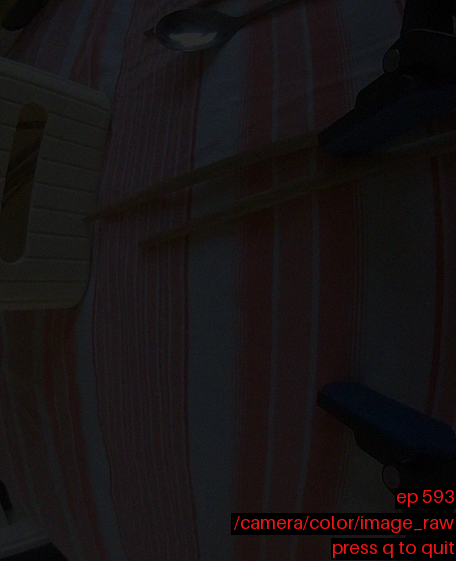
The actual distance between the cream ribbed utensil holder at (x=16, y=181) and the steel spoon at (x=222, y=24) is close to 14.5 cm.
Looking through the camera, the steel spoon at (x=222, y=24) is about 14.2 cm away.
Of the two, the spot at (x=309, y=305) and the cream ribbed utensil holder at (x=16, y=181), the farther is the cream ribbed utensil holder at (x=16, y=181).
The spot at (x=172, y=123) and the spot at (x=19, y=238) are 11.0 cm apart.
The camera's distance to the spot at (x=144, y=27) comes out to 19.2 cm.
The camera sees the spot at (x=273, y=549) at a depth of 12.8 cm.
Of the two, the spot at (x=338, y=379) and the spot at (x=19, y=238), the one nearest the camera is the spot at (x=338, y=379).
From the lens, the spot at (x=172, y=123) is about 16.8 cm away.
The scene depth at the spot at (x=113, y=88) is 20.6 cm.
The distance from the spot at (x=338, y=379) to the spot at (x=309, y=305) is 3.0 cm.
